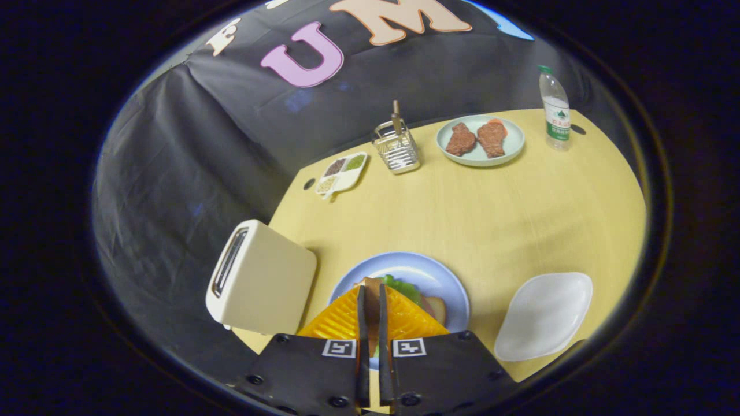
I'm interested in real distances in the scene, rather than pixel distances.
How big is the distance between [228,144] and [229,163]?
0.118 metres

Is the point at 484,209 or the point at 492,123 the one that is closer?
the point at 484,209

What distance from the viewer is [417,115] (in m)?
0.578

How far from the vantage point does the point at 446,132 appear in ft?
1.391

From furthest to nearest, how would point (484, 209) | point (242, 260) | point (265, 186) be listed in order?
point (265, 186), point (484, 209), point (242, 260)

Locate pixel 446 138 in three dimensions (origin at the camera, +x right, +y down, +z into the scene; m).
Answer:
(0.177, -0.219, 0.415)

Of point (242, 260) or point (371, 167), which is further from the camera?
point (371, 167)

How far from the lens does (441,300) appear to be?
0.210m

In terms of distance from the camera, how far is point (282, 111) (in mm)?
610

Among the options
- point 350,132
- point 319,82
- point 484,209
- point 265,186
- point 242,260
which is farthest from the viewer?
point 265,186

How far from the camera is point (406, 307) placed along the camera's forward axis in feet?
0.365

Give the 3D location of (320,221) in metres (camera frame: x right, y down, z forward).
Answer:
(-0.140, 0.019, 0.474)

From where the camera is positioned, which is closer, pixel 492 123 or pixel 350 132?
pixel 492 123

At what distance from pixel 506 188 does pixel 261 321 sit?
19.67 inches

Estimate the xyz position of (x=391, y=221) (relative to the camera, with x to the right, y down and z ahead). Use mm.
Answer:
(32, 13, 367)

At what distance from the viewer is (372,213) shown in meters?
0.404

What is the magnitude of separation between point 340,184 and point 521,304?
506mm

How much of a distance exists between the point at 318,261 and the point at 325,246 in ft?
0.139

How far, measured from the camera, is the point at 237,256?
0.748ft

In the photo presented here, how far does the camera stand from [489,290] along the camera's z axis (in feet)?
0.678

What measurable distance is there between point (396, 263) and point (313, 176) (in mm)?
543

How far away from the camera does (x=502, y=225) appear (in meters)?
0.250

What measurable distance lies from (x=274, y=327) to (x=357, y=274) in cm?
19.4
